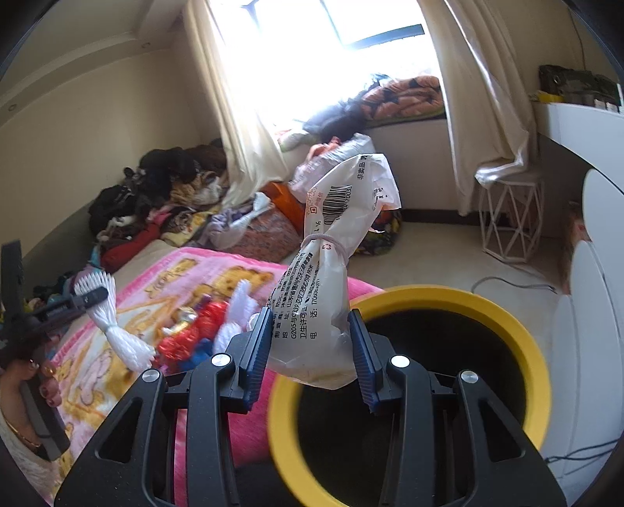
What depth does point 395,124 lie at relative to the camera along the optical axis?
115.7 centimetres

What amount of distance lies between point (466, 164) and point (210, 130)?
2455 millimetres

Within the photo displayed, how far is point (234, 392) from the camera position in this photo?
0.07 m

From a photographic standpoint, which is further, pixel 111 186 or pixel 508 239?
pixel 111 186

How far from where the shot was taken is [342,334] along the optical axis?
4.66 inches

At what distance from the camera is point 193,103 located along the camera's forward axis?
2.10m

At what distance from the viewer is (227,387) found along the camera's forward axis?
6.8 centimetres

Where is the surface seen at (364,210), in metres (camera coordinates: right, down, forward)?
(0.036, -0.031, 0.157)

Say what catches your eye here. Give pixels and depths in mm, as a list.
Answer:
- tied bag [332,265]: 138 mm
- yellow bin [410,300]: 262 mm

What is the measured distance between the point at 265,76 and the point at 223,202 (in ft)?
5.39

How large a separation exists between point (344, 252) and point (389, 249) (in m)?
1.23

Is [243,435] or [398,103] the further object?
[398,103]

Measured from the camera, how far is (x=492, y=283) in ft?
2.68

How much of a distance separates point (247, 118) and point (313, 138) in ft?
1.83

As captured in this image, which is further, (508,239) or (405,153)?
(405,153)

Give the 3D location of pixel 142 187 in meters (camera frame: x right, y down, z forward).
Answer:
(-1.306, -0.531, 1.468)

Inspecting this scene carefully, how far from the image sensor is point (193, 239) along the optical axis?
64.87 inches

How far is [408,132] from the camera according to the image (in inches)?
44.54
